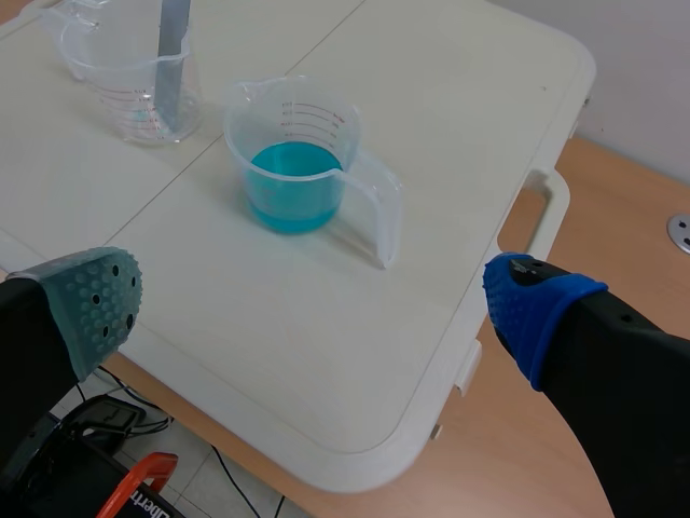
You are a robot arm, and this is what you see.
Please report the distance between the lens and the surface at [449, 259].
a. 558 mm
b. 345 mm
b. 345 mm

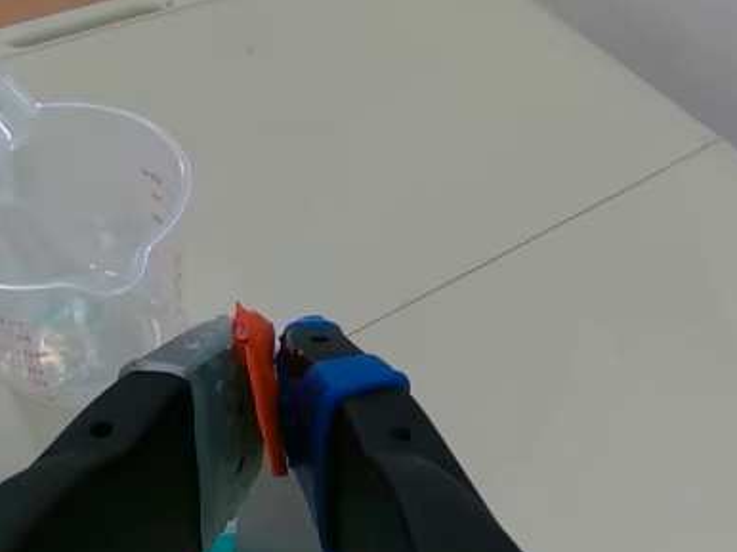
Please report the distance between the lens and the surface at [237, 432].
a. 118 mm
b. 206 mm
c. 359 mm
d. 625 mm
a. 118 mm

